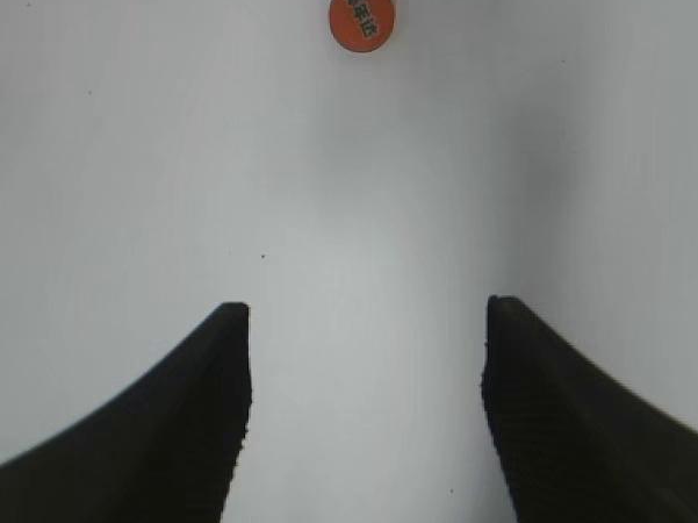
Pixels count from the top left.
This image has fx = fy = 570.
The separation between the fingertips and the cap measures 6.7 inches.
